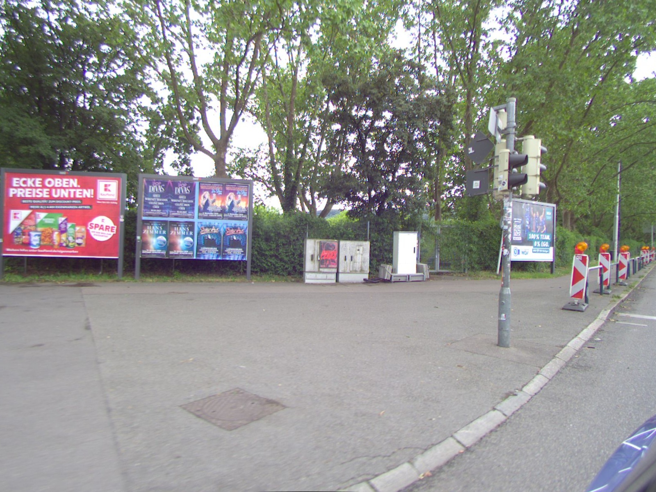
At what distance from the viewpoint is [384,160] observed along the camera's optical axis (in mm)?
15947

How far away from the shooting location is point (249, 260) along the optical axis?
46.2 ft

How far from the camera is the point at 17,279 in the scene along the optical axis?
12.6m

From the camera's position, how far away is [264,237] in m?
15.6

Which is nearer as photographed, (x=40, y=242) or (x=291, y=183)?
(x=40, y=242)

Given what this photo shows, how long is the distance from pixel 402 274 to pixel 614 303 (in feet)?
20.1

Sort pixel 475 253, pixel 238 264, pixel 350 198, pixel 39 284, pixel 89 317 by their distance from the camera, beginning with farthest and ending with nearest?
pixel 475 253 > pixel 350 198 > pixel 238 264 > pixel 39 284 > pixel 89 317

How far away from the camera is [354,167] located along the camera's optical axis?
52.0 ft

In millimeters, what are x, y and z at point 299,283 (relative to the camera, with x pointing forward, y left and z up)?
(13461, 942, -1207)

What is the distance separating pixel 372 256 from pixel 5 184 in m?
13.0

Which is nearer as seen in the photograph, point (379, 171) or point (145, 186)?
point (145, 186)

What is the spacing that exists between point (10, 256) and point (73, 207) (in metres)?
3.26

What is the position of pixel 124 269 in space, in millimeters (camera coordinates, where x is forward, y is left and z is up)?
(14491, 7415, -806)

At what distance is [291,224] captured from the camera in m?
15.7

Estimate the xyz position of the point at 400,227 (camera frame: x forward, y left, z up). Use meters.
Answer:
(16.52, -2.91, 0.71)

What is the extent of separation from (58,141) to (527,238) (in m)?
24.8

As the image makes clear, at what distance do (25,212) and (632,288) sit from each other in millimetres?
20643

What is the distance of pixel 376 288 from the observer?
12.7 metres

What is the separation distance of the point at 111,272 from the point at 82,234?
192 centimetres

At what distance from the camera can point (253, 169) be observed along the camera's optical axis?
36489 millimetres

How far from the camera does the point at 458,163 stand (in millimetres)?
51351

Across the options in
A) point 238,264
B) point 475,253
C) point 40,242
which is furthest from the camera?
point 475,253

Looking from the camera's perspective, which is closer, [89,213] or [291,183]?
[89,213]
